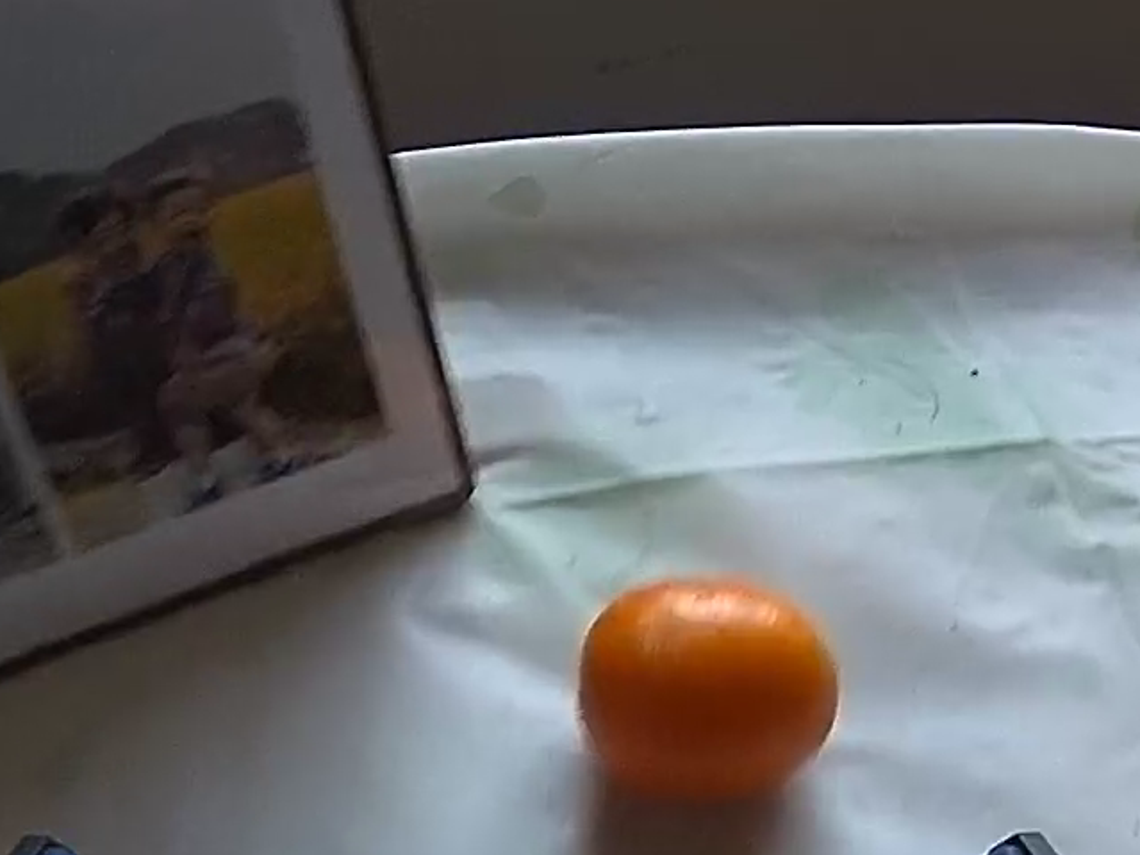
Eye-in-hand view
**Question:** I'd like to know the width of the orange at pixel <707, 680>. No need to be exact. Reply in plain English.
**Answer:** 41 mm wide.

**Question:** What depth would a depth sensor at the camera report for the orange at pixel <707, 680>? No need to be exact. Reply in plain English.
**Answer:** Its depth is about 163 mm.

